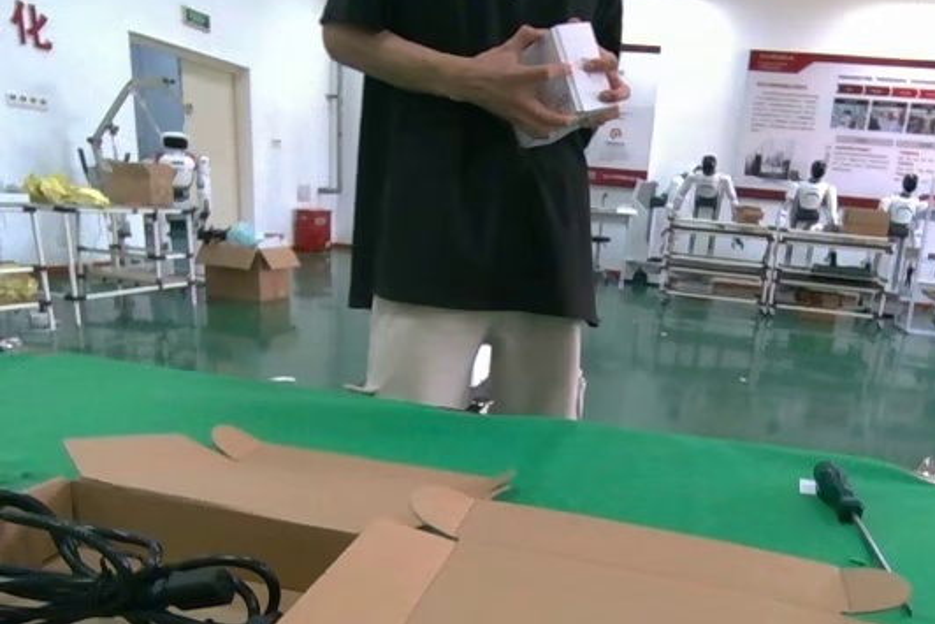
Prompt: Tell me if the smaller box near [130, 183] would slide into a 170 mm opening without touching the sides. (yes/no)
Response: no

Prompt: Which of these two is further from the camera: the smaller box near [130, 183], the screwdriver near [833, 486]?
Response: smaller box

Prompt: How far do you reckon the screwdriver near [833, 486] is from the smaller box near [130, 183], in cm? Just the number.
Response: 489.1

